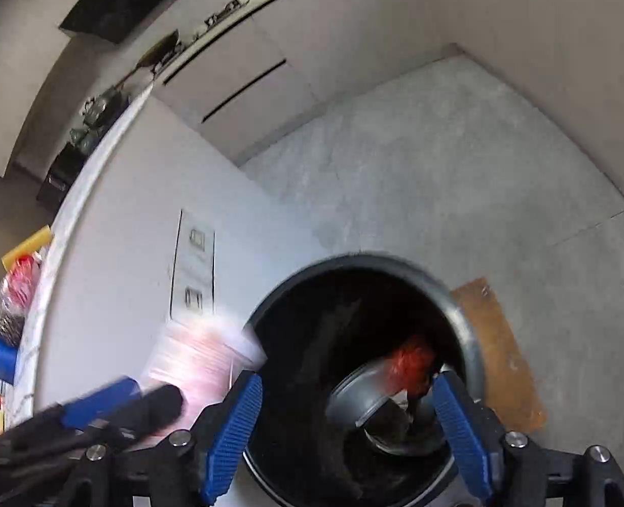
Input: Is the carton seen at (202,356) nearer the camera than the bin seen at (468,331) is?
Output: No
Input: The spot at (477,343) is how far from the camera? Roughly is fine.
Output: Seen from the camera, the spot at (477,343) lies at a depth of 0.19 m.
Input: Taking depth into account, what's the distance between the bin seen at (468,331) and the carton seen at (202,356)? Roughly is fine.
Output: The vector from the bin seen at (468,331) to the carton seen at (202,356) has a length of 0.31 m.
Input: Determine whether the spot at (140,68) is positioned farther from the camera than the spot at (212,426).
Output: Yes
